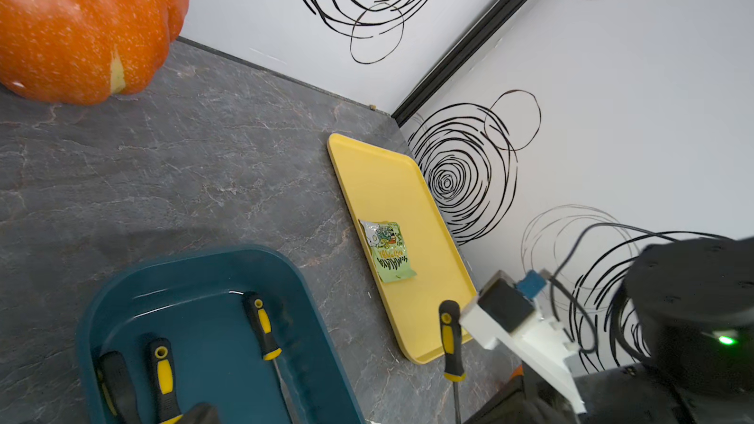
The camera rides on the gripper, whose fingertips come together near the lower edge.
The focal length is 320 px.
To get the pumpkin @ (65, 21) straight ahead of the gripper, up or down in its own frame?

Up

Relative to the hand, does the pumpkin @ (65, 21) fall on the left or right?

Left

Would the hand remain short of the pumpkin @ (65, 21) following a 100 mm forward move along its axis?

Yep

